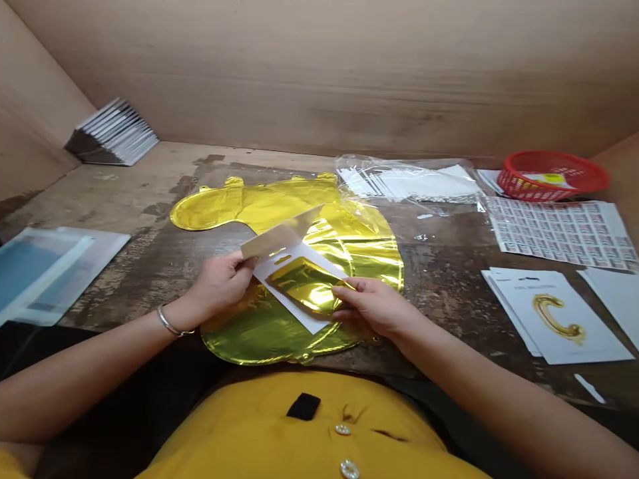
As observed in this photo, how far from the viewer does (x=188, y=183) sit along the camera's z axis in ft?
1.452

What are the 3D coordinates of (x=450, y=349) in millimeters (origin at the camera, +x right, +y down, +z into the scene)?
(124, 140, 222)

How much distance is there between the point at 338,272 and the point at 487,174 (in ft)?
1.714

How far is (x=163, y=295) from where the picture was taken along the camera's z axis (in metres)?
0.291

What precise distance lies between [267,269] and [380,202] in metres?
0.301

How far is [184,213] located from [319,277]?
0.311 metres

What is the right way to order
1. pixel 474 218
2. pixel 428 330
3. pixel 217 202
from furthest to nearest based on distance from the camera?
pixel 474 218 → pixel 217 202 → pixel 428 330

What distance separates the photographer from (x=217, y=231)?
0.374m

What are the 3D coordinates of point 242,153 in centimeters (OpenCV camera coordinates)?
(-20.4, -30.0, 53.1)

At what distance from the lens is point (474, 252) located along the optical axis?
417 mm

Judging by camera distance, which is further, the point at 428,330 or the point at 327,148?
the point at 327,148

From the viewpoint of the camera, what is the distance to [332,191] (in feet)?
1.533

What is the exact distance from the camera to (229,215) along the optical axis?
0.399m

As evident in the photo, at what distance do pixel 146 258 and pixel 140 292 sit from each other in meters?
0.077

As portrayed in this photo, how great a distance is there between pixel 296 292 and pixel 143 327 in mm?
185

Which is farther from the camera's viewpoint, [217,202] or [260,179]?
[260,179]

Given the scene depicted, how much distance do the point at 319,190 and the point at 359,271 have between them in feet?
0.810

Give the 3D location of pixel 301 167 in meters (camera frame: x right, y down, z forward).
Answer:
(-0.046, -0.235, 0.518)

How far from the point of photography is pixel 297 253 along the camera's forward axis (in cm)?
35.9

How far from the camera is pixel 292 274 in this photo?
317 mm

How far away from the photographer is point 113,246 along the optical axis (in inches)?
12.68

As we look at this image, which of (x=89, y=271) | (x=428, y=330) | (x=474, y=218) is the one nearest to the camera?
(x=428, y=330)
